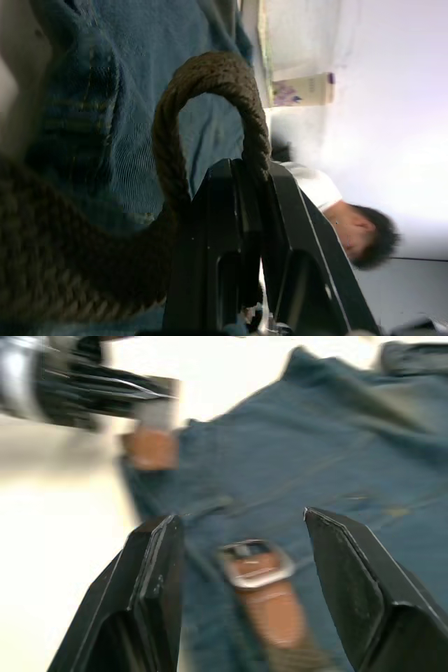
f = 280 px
The buckle at <254, 561> vs the spot at pixel <378, 648>: how much deeper into the scene is the first?
A) 18.1 cm
B) 5.8 cm
C) 8.5 cm
D) 12.4 cm
Answer: D)
Depth comparison between the spot at pixel <195, 432> and the spot at pixel <191, 464>: which is farther?
A) the spot at pixel <191, 464>
B) the spot at pixel <195, 432>
Answer: B)
Is the spot at pixel <20, 350> nearer than 30 cm to the camera or not?
A) No
B) Yes
Answer: B)
Depth estimate for the spot at pixel <116, 572>, please.
A) 3.1 cm
B) 6.4 cm
C) 13.3 cm
D) 27.3 cm
Answer: B)
From where this photo was taken, how far away is the spot at pixel <240, 650>?
A) 15.4 cm
B) 9.3 cm
C) 5.7 cm
D) 25.3 cm
Answer: A)
